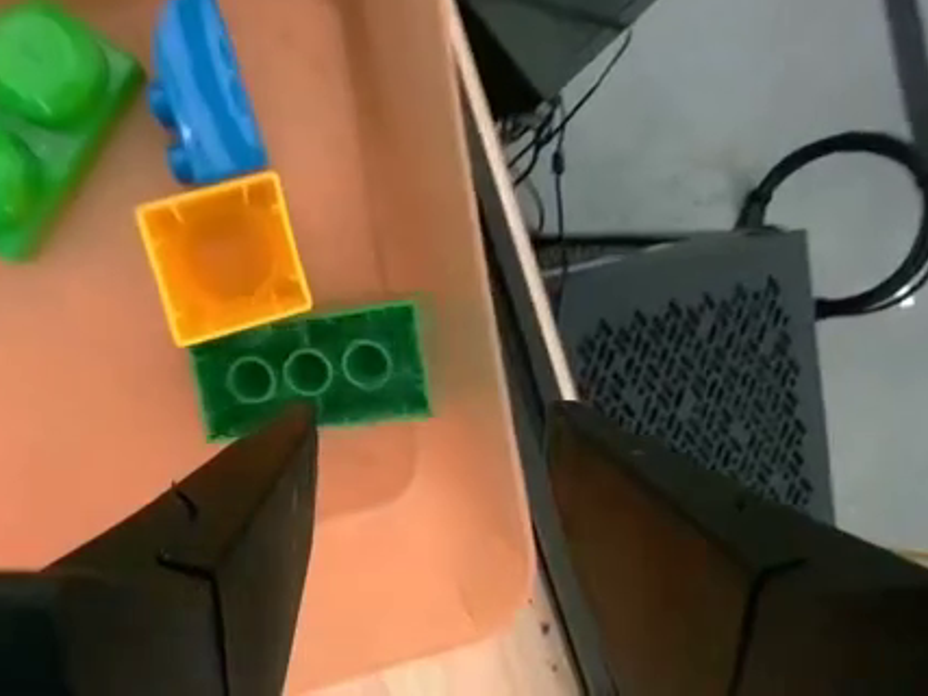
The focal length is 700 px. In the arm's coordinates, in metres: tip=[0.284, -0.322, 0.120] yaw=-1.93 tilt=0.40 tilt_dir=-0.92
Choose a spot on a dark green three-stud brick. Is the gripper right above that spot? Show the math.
Dark green three-stud brick: at (311, 368)
Spot straight below the gripper: (332, 367)
Offset right in the image ~ -0.005 m
Offset up in the image ~ -0.001 m
Image right, in the arm's axes = (cos(yaw), sin(yaw)) = (cos(-1.93), sin(-1.93)) = (-0.352, -0.936)
Image up, in the arm's axes = (-sin(yaw), cos(yaw)) = (0.936, -0.352)
Move = offset right * image right + offset up * image up = -0.005 * (-0.352, -0.936) + (-0.001) * (0.936, -0.352) = (0.001, 0.005) m
Goal = tip + move = (0.284, -0.322) + (0.001, 0.005) = (0.285, -0.317) m
Distance to move = sqrt(0.001**2 + 0.005**2) = 0.005 m
Lined up (within 0.02 m)? 0.005 < 0.02, so yes
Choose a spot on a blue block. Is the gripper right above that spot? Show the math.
Blue block: at (207, 81)
Spot straight below the gripper: (332, 367)
Offset right in the image ~ -0.034 m
Offset up in the image ~ 0.071 m
Image right, in the arm's axes = (cos(yaw), sin(yaw)) = (cos(-1.93), sin(-1.93)) = (-0.352, -0.936)
Image up, in the arm's axes = (-sin(yaw), cos(yaw)) = (0.936, -0.352)
Move = offset right * image right + offset up * image up = -0.034 * (-0.352, -0.936) + 0.071 * (0.936, -0.352) = (0.078, 0.007) m
Goal = tip + move = (0.284, -0.322) + (0.078, 0.007) = (0.362, -0.315) m
Distance to move = sqrt(0.078**2 + 0.007**2) = 0.078 m
Lined up (within 0.02 m)? 0.078 >= 0.02, so no
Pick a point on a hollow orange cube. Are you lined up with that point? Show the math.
Hollow orange cube: at (224, 257)
Spot straight below the gripper: (332, 367)
Offset right in the image ~ -0.029 m
Offset up in the image ~ 0.030 m
Image right, in the arm's axes = (cos(yaw), sin(yaw)) = (cos(-1.93), sin(-1.93)) = (-0.352, -0.936)
Image up, in the arm's axes = (-sin(yaw), cos(yaw)) = (0.936, -0.352)
Move = offset right * image right + offset up * image up = -0.029 * (-0.352, -0.936) + 0.030 * (0.936, -0.352) = (0.038, 0.017) m
Goal = tip + move = (0.284, -0.322) + (0.038, 0.017) = (0.322, -0.305) m
Distance to move = sqrt(0.038**2 + 0.017**2) = 0.042 m
Lined up (within 0.02 m)? 0.042 >= 0.02, so no
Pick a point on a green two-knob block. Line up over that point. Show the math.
Green two-knob block: at (9, 127)
Spot straight below the gripper: (332, 367)
Offset right in the image ~ -0.080 m
Offset up in the image ~ 0.061 m
Image right, in the arm's axes = (cos(yaw), sin(yaw)) = (cos(-1.93), sin(-1.93)) = (-0.352, -0.936)
Image up, in the arm's axes = (-sin(yaw), cos(yaw)) = (0.936, -0.352)
Move = offset right * image right + offset up * image up = -0.080 * (-0.352, -0.936) + 0.061 * (0.936, -0.352) = (0.085, 0.053) m
Goal = tip + move = (0.284, -0.322) + (0.085, 0.053) = (0.369, -0.269) m
Distance to move = sqrt(0.085**2 + 0.053**2) = 0.100 m
Lined up before moving (within 0.02 m)? 0.100 >= 0.02, so no
